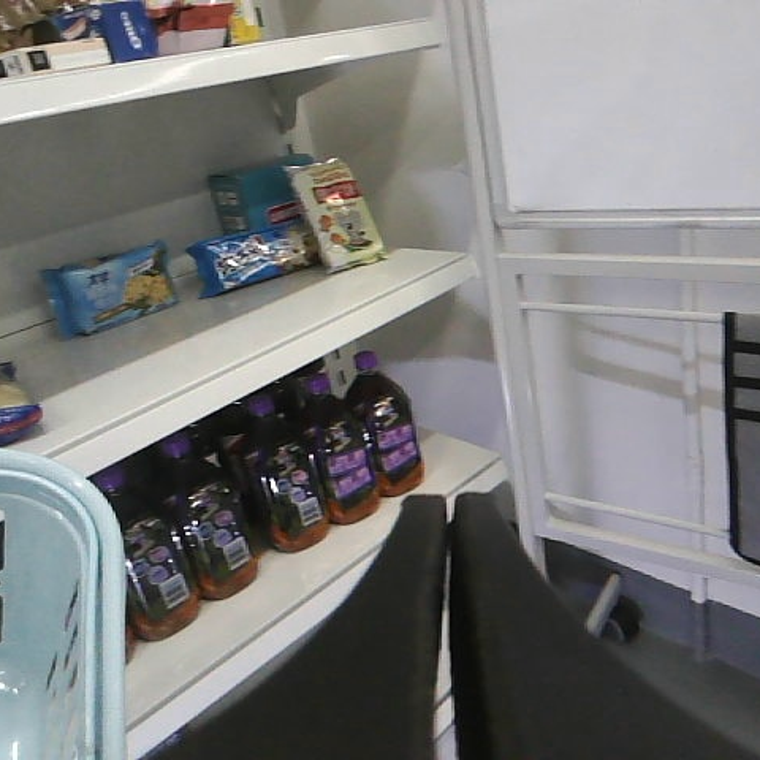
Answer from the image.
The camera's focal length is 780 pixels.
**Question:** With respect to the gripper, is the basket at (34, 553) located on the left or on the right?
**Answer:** Left.

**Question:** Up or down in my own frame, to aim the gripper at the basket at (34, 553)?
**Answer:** Down.

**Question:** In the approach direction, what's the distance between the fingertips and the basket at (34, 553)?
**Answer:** 17.8 centimetres.

